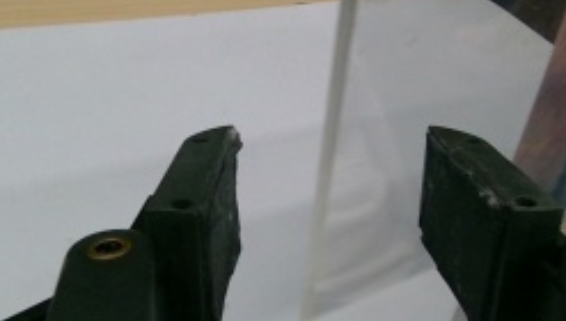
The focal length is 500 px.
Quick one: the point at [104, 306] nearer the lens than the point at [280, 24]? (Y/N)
Y

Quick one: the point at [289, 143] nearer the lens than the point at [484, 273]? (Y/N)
N

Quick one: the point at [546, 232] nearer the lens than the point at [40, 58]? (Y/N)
Y

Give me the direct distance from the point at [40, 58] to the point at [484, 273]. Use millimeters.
396 millimetres

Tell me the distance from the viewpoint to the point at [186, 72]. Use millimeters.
414 millimetres

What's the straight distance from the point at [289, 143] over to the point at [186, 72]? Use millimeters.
110 millimetres

